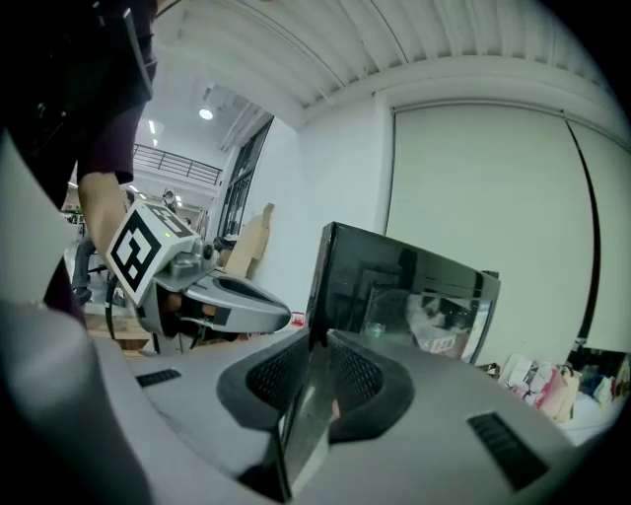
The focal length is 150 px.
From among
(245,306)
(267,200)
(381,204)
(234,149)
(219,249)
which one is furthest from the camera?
(234,149)

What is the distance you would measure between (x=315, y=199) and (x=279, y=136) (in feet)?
5.722

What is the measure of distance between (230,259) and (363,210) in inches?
74.93

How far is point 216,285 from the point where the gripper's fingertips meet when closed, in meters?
0.109

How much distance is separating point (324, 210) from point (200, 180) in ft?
19.247

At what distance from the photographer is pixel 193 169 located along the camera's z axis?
4035 millimetres

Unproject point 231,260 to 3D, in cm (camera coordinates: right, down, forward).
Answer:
(-123.3, 11.1, 193.2)

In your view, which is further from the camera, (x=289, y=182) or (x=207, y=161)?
(x=207, y=161)

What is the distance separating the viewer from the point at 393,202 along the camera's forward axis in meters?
1.019

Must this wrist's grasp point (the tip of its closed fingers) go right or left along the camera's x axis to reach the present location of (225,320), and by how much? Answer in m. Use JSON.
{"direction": "left", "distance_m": 0.082}

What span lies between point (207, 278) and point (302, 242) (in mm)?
1223

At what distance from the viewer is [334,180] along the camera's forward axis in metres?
1.204

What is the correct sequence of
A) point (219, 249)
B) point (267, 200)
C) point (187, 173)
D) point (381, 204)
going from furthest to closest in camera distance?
point (187, 173) → point (219, 249) → point (267, 200) → point (381, 204)

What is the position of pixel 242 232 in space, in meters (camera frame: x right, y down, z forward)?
(-1.185, -0.323, 2.155)

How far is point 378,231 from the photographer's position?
981 millimetres

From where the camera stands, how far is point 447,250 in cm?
77.3

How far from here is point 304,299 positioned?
1246mm

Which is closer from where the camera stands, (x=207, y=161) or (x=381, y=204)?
(x=381, y=204)

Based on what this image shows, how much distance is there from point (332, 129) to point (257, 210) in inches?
57.56

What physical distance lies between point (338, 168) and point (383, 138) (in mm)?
437

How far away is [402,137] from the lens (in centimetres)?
98.4

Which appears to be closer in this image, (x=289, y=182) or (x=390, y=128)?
(x=390, y=128)

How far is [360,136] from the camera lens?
1070 millimetres

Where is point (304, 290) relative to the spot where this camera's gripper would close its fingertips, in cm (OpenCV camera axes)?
(-11.5, 27.1, 115.5)

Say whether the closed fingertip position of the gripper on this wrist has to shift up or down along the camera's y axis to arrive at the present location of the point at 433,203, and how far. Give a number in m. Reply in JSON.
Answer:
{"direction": "up", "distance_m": 0.390}

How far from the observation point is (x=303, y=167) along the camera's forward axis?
152.3 cm

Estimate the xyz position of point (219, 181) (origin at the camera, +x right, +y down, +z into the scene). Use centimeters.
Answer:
(-387.2, -278.7, 488.0)
